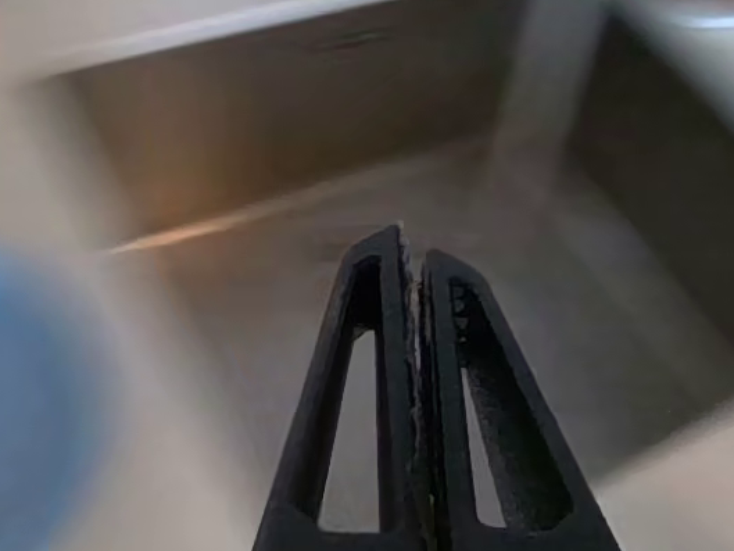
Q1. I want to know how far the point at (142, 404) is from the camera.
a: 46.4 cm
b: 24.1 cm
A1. a

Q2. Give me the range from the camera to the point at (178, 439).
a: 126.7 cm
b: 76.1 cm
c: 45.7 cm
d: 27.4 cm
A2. c

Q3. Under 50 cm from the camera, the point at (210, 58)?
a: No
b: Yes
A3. a

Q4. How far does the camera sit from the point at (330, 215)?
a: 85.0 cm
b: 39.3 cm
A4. a

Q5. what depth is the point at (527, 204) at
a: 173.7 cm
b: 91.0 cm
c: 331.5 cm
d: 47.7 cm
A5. b

